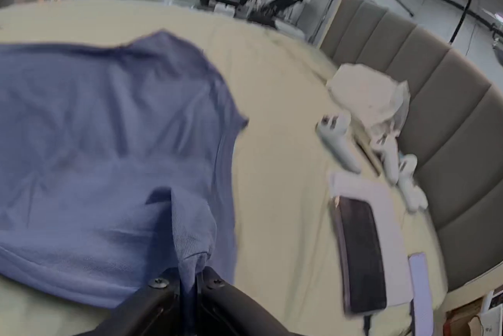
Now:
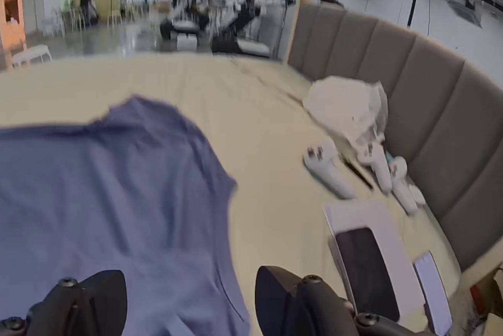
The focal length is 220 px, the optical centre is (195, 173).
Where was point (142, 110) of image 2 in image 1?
[168, 43]
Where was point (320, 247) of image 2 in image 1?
[318, 207]
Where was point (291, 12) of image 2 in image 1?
[335, 4]
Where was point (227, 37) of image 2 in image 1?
[265, 13]
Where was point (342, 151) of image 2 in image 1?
[355, 132]
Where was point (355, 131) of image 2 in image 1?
[372, 118]
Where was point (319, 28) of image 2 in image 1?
[357, 20]
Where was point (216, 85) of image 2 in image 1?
[245, 45]
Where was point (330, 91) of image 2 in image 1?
[356, 76]
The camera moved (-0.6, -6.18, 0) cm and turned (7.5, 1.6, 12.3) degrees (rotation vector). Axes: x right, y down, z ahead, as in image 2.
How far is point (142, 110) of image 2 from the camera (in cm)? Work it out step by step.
Match in image 1: (168, 43)
Lens distortion: too large to triangulate
Depth by eye: about 40.9 cm
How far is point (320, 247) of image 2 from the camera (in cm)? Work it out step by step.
Match in image 1: (318, 207)
Lens distortion: too large to triangulate
Depth by eye: about 26.3 cm
